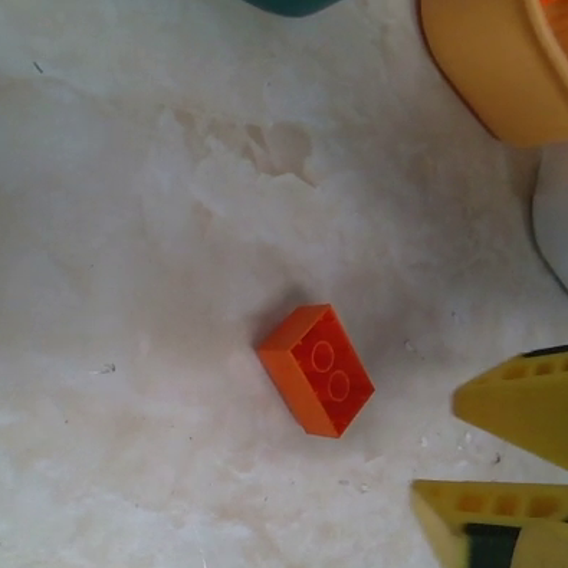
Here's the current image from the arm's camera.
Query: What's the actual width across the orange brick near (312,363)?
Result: Approximately 3.7 centimeters.
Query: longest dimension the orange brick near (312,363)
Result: Approximately 5.2 centimeters.
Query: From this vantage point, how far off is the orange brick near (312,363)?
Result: That's 23.1 centimeters.
